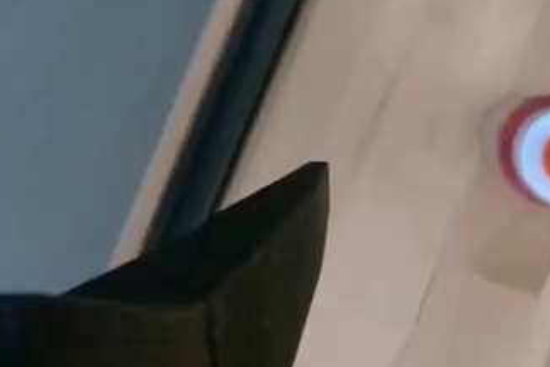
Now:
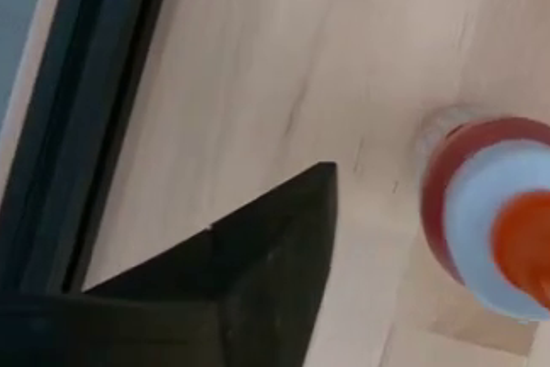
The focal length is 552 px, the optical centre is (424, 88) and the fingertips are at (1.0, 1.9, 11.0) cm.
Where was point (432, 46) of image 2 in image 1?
[494, 59]
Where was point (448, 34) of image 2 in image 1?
[505, 53]
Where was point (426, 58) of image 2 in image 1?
[489, 67]
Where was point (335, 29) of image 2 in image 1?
[423, 40]
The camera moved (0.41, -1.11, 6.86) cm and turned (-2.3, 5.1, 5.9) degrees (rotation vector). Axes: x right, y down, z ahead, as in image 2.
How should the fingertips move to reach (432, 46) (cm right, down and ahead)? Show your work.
Same point in image 1: (494, 59)
Lens distortion: small, but the parallax is too slight for a reliable depth
Estimated depth ≈ 18.2 cm
Right of the camera = (x − centre x) × depth / focal length = (432 − 424) × 18.2 / 552 = 0.3 cm
Down from the camera = (y − centre y) × depth / focal length = (46 − 88) × 18.2 / 552 = -1.4 cm
Offset = (right, down, depth) − fingertips = (0.3, -1.4, 18.2) − (1.0, 1.9, 11.0) = (-0.7, -3.3, 7.2) cm
Between the fingers? no
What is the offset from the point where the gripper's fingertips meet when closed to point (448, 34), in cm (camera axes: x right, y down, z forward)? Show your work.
Same point in image 1: (505, 53)
Lens distortion: small
Without the rotation = (505, 53) rotated by (2.3, -5.1, -5.9) degrees = (450, 26)
Shift in y = 26 − 34 = -8 px, too small to triangulate
Estimated depth ≈ 18.2 cm
Right of the camera = (x − centre x) × depth / focal length = (448 − 424) × 18.2 / 552 = 0.8 cm
Down from the camera = (y − centre y) × depth / focal length = (34 − 88) × 18.2 / 552 = -1.8 cm
Offset = (right, down, depth) − fingertips = (0.8, -1.8, 18.2) − (1.0, 1.9, 11.0) = (-0.2, -3.7, 7.2) cm
Between the fingers? no
